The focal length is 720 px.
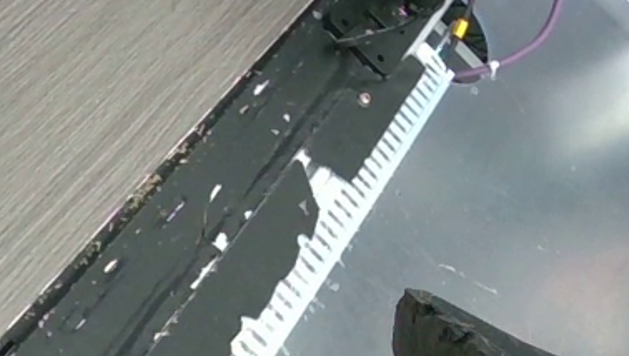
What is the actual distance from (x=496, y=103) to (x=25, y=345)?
17.90 inches

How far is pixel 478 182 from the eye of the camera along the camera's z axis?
616mm

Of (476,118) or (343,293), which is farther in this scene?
(476,118)

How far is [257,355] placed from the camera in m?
0.451

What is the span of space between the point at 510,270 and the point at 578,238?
94 millimetres

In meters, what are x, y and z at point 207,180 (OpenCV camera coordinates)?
(-0.072, 0.002, 0.475)

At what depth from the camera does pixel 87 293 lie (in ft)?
1.324

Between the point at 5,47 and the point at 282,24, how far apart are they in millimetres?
215

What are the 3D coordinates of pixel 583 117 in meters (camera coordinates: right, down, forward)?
(0.246, -0.056, 0.725)

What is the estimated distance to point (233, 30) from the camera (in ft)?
1.744

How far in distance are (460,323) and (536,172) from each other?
22.40 inches

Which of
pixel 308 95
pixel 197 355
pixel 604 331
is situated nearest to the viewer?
pixel 197 355

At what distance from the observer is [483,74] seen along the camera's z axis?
0.667 meters

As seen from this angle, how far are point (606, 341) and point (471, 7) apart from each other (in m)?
0.312

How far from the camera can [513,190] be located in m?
0.636

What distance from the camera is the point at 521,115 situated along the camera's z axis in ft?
2.220

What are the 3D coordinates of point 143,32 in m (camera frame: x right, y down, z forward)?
(-0.118, -0.100, 0.487)

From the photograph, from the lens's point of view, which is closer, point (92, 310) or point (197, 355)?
point (92, 310)

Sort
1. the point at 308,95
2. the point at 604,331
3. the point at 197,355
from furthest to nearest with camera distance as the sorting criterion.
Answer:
the point at 604,331, the point at 308,95, the point at 197,355

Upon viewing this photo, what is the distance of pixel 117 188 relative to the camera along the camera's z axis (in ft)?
1.432

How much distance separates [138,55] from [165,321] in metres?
0.181

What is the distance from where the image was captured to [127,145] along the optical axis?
45.1 centimetres

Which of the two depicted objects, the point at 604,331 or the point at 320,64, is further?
the point at 604,331
